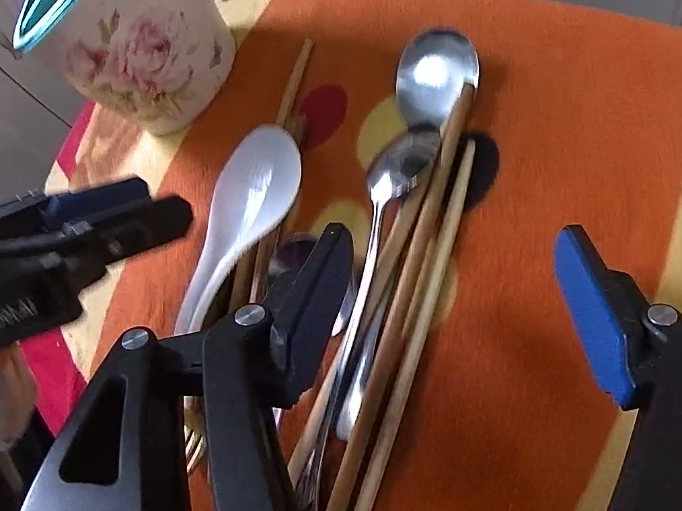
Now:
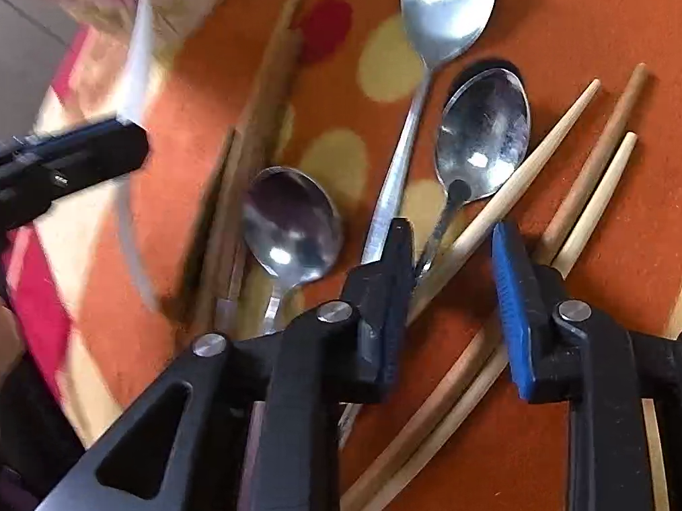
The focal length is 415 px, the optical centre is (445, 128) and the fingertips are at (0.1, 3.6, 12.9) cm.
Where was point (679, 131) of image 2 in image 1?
[641, 170]
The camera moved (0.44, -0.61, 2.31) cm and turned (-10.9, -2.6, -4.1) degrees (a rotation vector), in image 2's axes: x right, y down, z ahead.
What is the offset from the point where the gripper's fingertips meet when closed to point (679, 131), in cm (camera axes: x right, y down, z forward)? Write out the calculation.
Match in image 1: (641, 170)
Lens distortion: too large to triangulate
Depth ≈ 12.8 cm
Right of the camera ≈ 8.2 cm
Down from the camera ≈ 0.1 cm
Offset = (right, down, depth) - fingertips = (8.2, 0.1, 12.8) - (0.1, 3.6, 12.9) = (8.1, -3.5, -0.1) cm
Between the fingers? no
